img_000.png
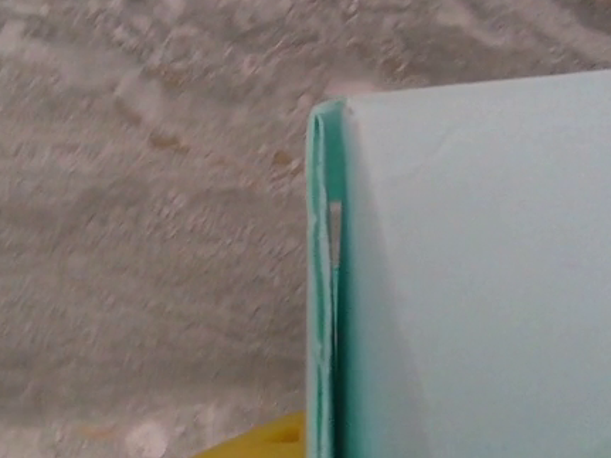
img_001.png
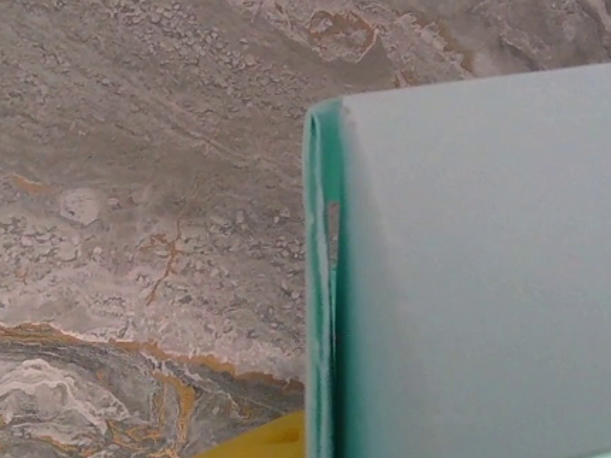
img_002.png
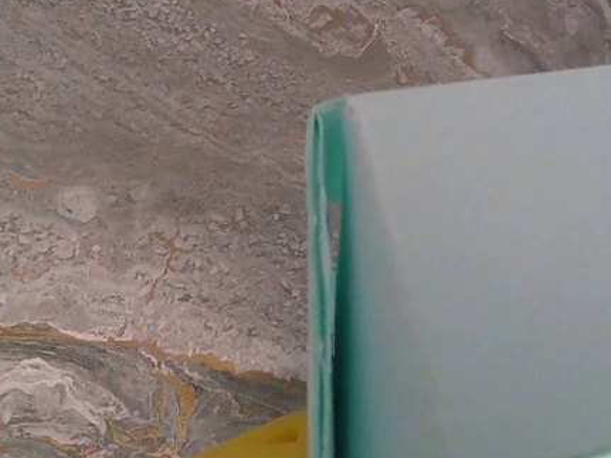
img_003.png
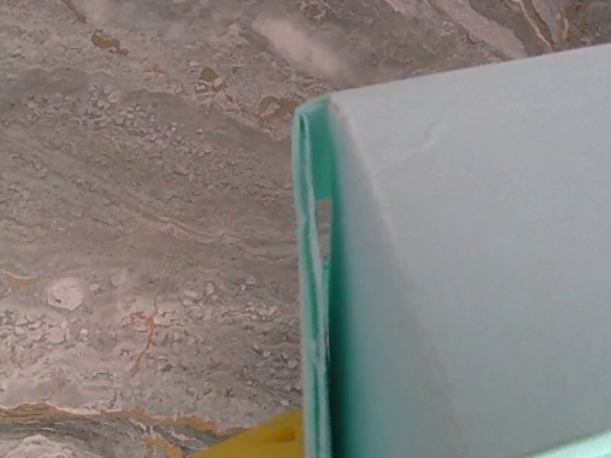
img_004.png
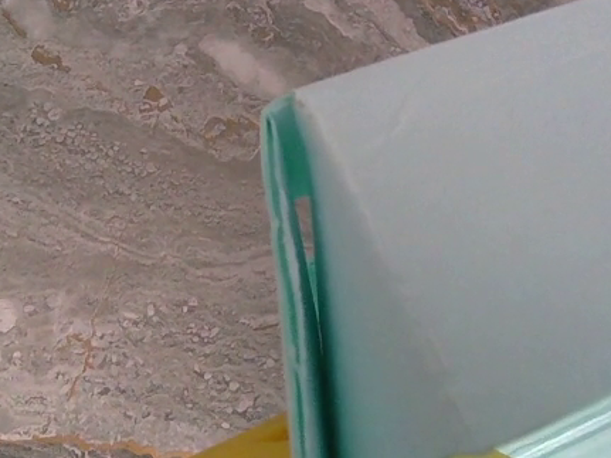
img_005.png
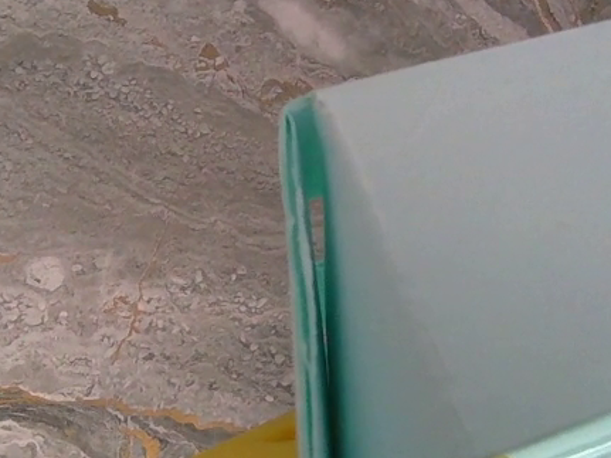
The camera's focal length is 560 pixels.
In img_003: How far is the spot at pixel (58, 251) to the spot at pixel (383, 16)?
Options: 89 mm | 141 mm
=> 141 mm
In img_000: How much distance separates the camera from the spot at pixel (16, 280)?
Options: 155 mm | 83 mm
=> 155 mm
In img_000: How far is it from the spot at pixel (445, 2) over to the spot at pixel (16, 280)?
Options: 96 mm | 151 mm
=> 151 mm
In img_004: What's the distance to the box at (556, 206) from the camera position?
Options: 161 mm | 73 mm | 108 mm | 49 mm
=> 73 mm
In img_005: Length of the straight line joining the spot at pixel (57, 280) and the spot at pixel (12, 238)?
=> 17 mm
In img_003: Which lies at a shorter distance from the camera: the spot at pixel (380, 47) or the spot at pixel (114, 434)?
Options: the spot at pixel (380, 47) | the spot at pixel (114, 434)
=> the spot at pixel (114, 434)
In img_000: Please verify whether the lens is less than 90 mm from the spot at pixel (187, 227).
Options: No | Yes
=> No
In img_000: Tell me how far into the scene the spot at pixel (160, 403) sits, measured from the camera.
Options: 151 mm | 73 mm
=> 151 mm
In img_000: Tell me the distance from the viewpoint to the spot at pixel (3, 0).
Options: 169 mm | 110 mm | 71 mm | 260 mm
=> 169 mm
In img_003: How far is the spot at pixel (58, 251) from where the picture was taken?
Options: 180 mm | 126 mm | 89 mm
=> 180 mm
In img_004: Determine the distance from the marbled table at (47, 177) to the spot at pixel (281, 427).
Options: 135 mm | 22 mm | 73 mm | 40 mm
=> 135 mm
